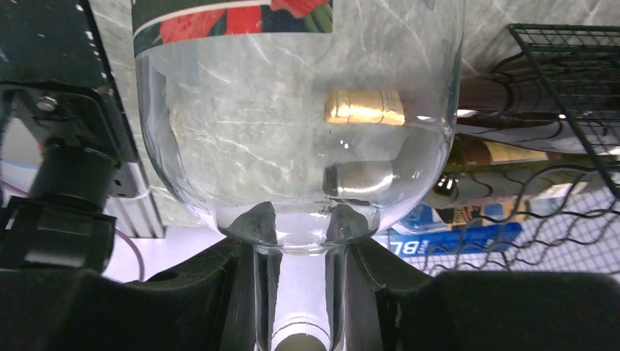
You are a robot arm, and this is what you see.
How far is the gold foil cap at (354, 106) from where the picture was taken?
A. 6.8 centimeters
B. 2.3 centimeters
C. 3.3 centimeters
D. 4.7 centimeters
A

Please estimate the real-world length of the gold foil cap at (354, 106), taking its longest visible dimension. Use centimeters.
1.8 centimeters

